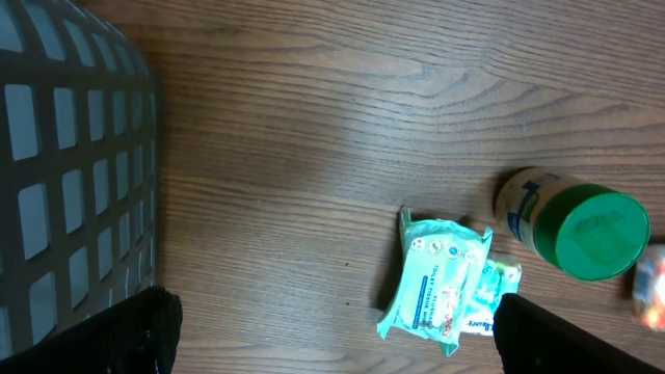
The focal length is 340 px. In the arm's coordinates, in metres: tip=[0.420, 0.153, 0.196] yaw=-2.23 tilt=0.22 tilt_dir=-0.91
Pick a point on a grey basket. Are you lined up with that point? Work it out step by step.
Grey basket: pixel (79, 95)
Spot straight below the gripper: (319, 171)
Gap right in the picture ≈ -0.102 m
Gap up in the picture ≈ 0.059 m
Picture right, in the arm's axes = (cos(yaw), sin(yaw)) = (cos(-2.23), sin(-2.23)) = (-0.612, -0.790)
Picture up, in the arm's axes = (-sin(yaw), cos(yaw)) = (0.790, -0.612)
Move = gap right · picture right + gap up · picture up = -0.102 · (-0.612, -0.790) + 0.059 · (0.790, -0.612) = (0.109, 0.044) m
New position = tip + move = (0.420, 0.153) + (0.109, 0.044) = (0.529, 0.197) m
Distance to move = √(0.109² + 0.044²) = 0.118 m
Lined up (within 0.02 m)? 0.118 ≥ 0.02, so no
